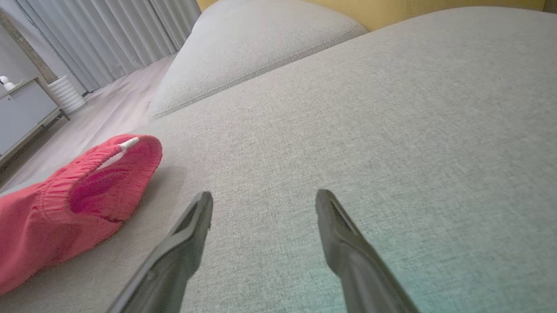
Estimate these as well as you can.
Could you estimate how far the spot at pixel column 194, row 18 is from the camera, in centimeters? Maybe 324.3cm.
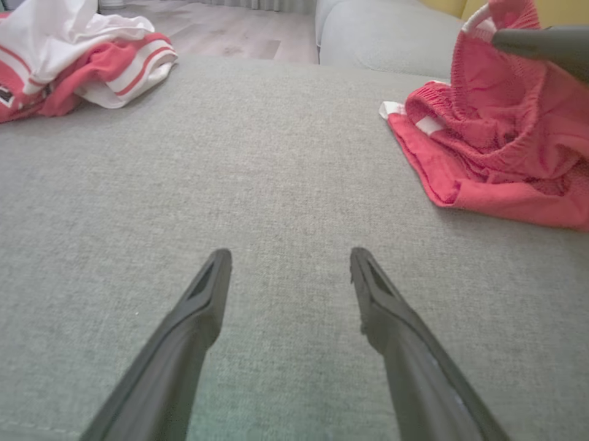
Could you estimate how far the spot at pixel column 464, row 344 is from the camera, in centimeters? Maybe 13.3cm.
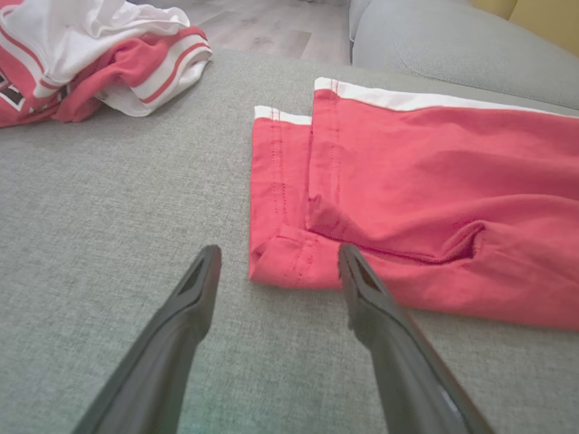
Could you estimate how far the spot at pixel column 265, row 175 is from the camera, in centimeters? Maybe 16.4cm.
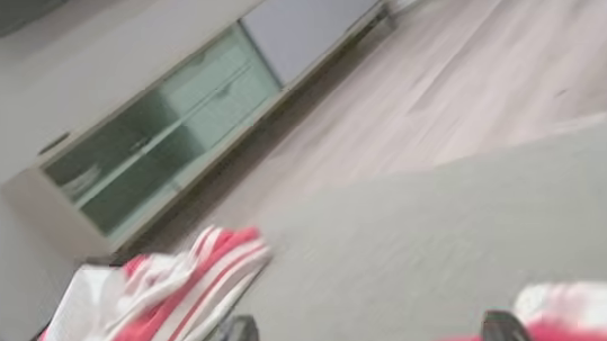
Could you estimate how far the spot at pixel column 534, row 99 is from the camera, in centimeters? Maybe 137.2cm.
